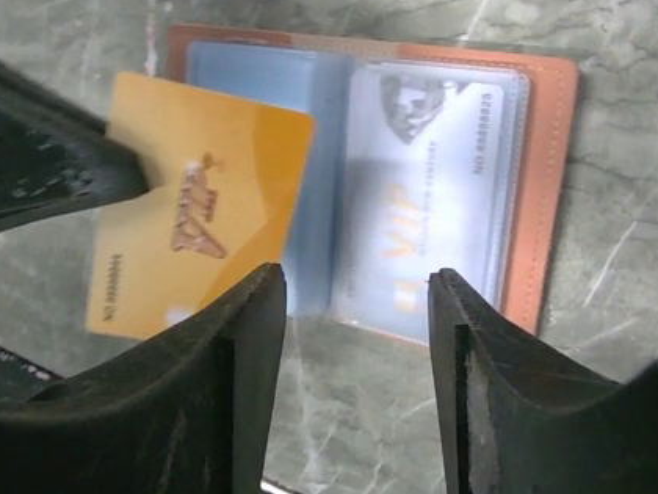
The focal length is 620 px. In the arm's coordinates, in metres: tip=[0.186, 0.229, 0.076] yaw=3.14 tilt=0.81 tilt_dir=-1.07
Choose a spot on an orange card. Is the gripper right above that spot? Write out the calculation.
Orange card: at (223, 157)
Going straight down, the gripper lands at: (453, 225)
Offset right in the image ≈ -0.047 m
Offset up in the image ≈ 0.025 m
Image right, in the arm's axes = (cos(yaw), sin(yaw)) = (cos(3.14), sin(3.14)) = (-1.000, 0.002)
Image up, in the arm's axes = (-sin(yaw), cos(yaw)) = (-0.002, -1.000)
Move = offset right · image right + offset up · image up = -0.047 · (-1.000, 0.002) + 0.025 · (-0.002, -1.000) = (0.047, -0.025) m
Target = tip + move = (0.186, 0.229) + (0.047, -0.025) = (0.233, 0.204) m
Distance to move = √(0.047² + (-0.025)²) = 0.053 m
Lined up (within 0.02 m)? 0.053 ≥ 0.02, so no
